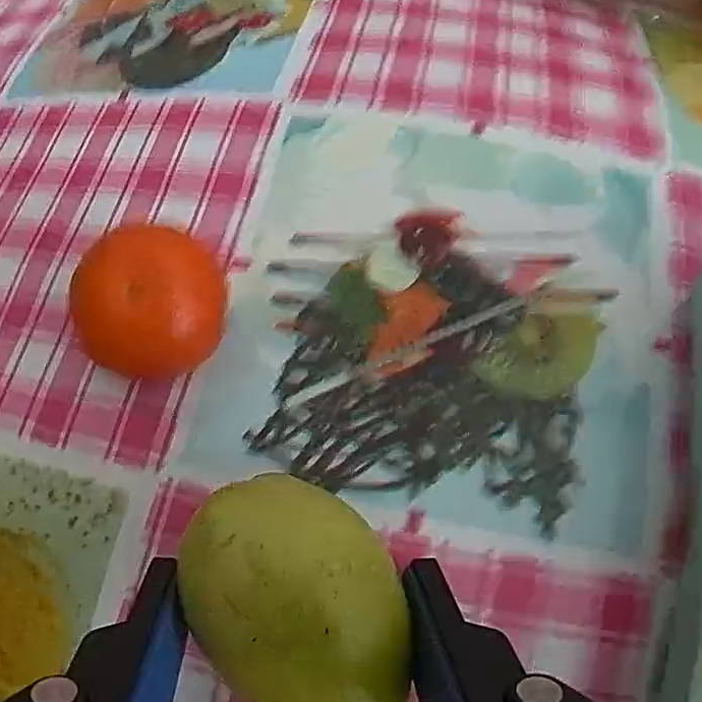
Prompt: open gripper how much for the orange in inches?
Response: 1.5 in wide.

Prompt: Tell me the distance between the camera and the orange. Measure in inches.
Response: Roughly 5.3 in.

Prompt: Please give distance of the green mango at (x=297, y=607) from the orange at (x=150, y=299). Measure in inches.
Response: It comes to 3.0 in.

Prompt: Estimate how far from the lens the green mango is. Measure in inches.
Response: Close to 3.8 in.

